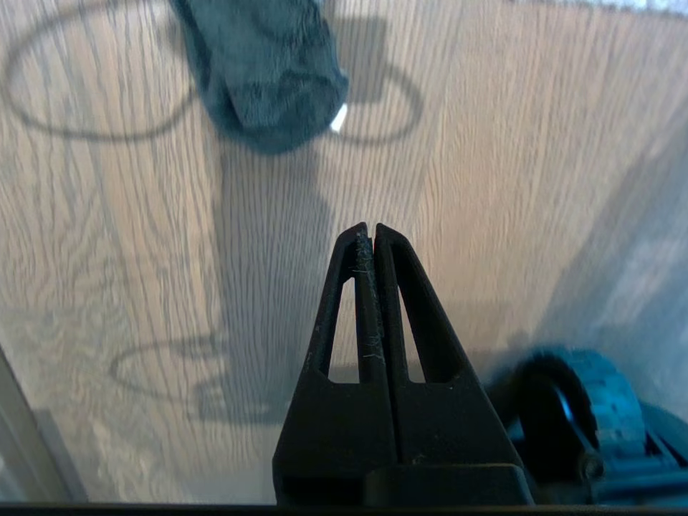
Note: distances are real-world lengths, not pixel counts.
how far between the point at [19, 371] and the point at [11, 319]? ~7.0 cm.
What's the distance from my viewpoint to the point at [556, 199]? ~42.5 cm.
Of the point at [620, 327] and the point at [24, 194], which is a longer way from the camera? The point at [620, 327].
